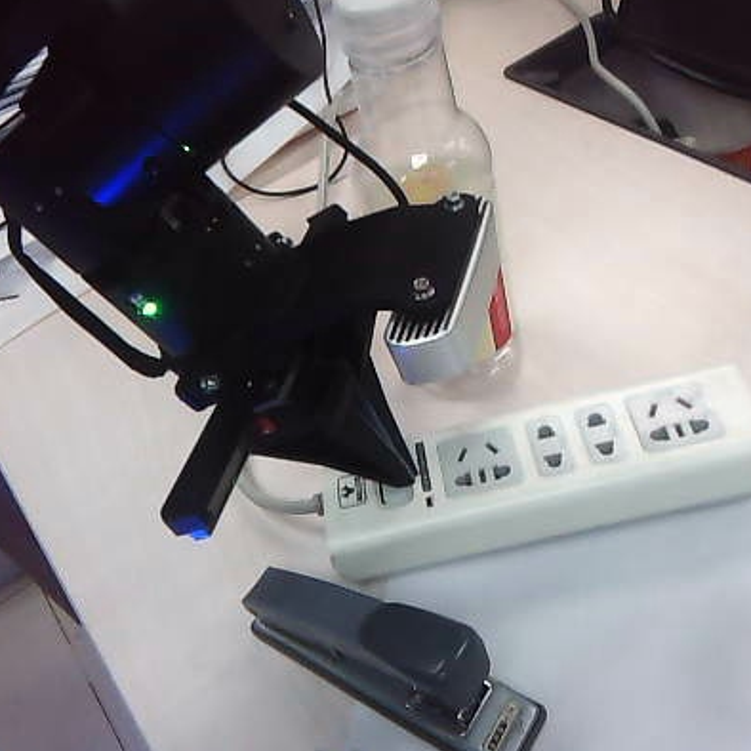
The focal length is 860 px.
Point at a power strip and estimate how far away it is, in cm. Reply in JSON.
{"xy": [683, 441], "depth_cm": 37.2}
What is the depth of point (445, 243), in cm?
27.8
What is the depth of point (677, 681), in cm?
34.0
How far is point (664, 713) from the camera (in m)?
0.33
